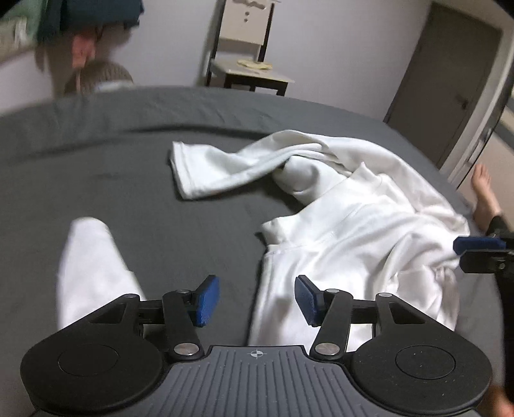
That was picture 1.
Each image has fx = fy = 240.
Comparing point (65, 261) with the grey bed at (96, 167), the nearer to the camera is point (65, 261).
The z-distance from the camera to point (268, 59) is 142.1 cm.
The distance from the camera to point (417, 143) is 209.6 cm.
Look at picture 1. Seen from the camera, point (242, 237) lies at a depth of 21.2 cm.
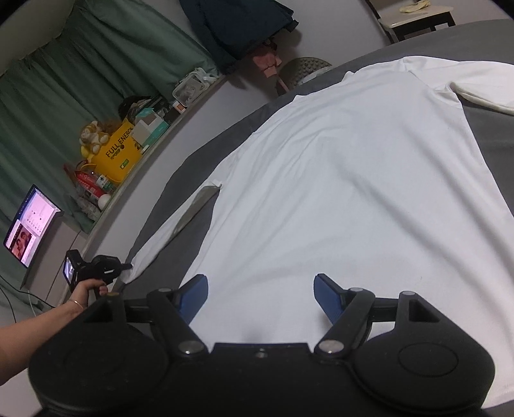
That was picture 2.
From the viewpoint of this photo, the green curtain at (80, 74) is 103.4 cm away.
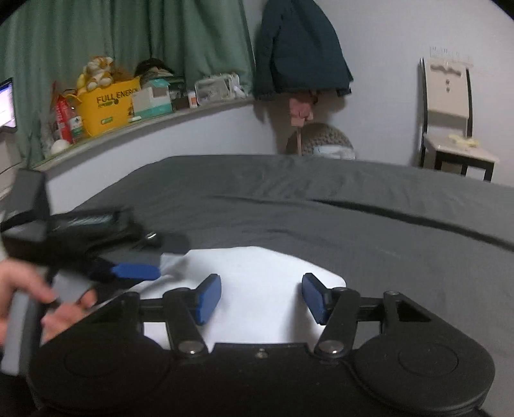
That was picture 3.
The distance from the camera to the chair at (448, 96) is 96.2 cm.
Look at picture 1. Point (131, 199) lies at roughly 20.4 cm from the camera.
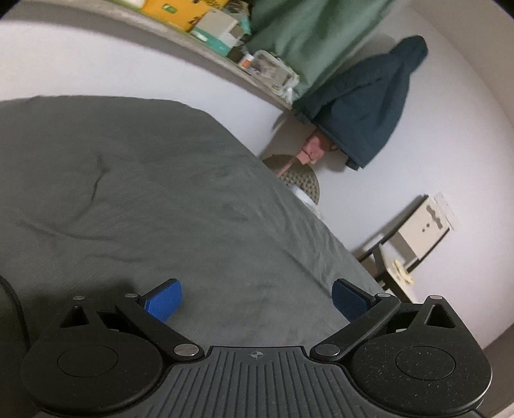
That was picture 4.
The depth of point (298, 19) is 87.3 cm.
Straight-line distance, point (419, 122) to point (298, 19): 101.6 cm.
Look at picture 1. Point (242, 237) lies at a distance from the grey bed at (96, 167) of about 16.9 cm.
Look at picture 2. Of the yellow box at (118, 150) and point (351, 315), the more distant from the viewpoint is the yellow box at (118, 150).
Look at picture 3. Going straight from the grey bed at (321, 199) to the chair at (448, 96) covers 138.8 cm.
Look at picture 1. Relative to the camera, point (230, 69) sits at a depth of 103.8 cm.
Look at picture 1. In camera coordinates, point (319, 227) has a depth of 20.5 cm.
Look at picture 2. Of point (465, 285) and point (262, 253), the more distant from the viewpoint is point (262, 253).
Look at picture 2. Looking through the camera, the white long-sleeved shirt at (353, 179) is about 25.0 cm away.
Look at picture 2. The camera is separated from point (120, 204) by 73.2 cm.
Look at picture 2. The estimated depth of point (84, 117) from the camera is 108.9 cm.
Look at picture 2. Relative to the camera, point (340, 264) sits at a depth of 20.5 cm.
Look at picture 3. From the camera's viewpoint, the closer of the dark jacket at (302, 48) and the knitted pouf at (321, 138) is the dark jacket.
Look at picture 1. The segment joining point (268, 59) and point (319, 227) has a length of 168.9 cm.
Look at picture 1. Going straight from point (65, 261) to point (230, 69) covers 121.7 cm.
